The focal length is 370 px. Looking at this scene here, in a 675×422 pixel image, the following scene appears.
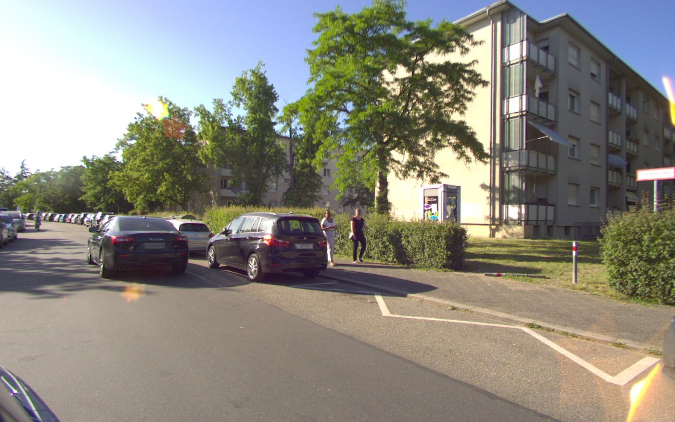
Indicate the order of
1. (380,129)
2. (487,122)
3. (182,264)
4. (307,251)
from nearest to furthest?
(182,264), (307,251), (380,129), (487,122)

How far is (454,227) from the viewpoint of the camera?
1039 centimetres

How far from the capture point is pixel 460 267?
1055cm

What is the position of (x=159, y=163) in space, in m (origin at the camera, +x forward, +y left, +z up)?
(53.65, 26.04, 6.77)

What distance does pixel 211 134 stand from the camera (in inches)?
1541

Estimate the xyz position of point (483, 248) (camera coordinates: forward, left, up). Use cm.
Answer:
(1498, -572, -141)

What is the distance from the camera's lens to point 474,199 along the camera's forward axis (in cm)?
2061

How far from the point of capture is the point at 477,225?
20608 mm

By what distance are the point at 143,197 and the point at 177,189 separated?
38.2ft

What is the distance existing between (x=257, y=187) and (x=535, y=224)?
102 feet

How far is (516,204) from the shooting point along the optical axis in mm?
19090

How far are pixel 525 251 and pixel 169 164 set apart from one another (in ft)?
154

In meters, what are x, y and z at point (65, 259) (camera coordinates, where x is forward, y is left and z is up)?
(12.44, 9.26, -1.59)

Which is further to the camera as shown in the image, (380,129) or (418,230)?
(380,129)

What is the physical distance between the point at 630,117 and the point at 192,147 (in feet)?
150

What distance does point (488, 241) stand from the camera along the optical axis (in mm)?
17551

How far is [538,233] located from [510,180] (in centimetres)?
320

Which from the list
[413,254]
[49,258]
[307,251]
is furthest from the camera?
[49,258]

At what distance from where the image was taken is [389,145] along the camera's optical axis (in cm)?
1480

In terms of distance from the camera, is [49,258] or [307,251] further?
[49,258]

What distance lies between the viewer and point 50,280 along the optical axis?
8.35 meters

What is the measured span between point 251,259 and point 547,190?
748 inches

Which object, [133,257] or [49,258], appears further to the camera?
[49,258]
